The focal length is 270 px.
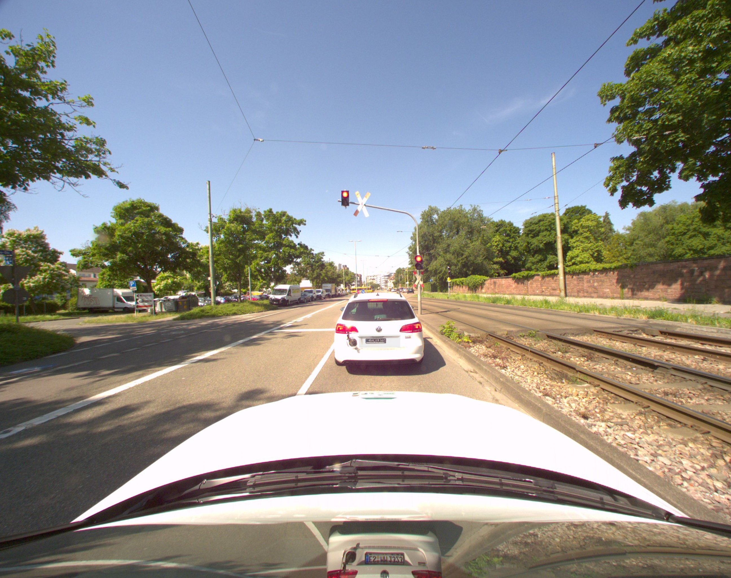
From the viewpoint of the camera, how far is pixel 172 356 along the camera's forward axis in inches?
264

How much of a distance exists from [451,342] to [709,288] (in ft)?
45.0

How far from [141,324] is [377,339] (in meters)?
18.7

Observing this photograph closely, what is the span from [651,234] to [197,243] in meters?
98.4

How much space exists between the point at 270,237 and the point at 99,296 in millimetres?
23013

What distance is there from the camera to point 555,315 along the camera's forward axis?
11.3 metres

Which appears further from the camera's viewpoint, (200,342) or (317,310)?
(317,310)

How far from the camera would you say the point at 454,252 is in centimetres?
5347

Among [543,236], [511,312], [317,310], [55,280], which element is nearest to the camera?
[511,312]

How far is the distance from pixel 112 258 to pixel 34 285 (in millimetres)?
15245

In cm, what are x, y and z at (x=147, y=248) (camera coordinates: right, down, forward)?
(-1698, -291, 2086)

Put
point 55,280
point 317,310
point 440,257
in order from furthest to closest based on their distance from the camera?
point 440,257 → point 55,280 → point 317,310

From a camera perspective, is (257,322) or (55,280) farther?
(55,280)

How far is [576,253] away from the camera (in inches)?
2686

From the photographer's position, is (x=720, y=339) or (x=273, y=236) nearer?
(x=720, y=339)

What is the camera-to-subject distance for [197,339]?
9248 mm

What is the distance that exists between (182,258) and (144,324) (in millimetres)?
11642

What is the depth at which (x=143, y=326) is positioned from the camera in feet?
52.7

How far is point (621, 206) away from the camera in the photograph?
554 inches

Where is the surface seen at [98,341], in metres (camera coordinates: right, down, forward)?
(-10.94, 2.14, 10.97)

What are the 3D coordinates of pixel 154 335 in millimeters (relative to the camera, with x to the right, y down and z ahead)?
(-8929, 1960, 11323)

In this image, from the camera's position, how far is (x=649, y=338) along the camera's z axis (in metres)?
7.29

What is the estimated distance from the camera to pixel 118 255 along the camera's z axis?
20629mm
